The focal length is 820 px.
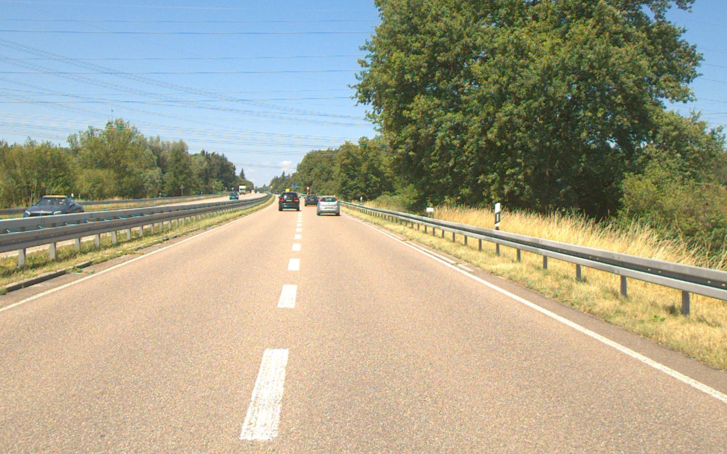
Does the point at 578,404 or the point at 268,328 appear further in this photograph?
the point at 268,328

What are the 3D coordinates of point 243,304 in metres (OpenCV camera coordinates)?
(-1.72, 1.06, 11.73)

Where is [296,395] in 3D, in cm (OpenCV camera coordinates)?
(-52, 124, 631)

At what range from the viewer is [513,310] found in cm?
1120

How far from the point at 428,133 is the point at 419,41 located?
16.4ft

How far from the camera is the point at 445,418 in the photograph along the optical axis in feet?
18.8

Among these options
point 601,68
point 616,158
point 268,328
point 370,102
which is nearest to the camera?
point 268,328

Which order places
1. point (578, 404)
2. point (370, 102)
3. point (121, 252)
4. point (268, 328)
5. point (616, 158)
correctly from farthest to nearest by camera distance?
point (370, 102)
point (616, 158)
point (121, 252)
point (268, 328)
point (578, 404)

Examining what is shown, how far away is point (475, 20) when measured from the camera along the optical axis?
4215 centimetres

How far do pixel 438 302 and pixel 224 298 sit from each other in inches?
125

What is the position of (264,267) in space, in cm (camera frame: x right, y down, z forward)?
(-214, 82, 1763)

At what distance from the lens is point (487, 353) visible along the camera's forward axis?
8116mm

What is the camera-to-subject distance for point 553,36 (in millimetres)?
38089

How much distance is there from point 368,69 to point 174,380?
41.0m

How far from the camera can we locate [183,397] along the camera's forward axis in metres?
6.24

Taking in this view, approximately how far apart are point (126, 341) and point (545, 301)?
6420 millimetres

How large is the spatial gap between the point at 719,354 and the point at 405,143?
3820cm

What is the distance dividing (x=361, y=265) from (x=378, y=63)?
98.0 ft

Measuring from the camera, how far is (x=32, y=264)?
54.2 ft

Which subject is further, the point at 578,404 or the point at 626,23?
the point at 626,23

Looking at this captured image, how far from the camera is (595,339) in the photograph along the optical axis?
9.02 metres

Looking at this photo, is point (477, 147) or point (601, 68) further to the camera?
point (477, 147)

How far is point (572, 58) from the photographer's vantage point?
116 ft
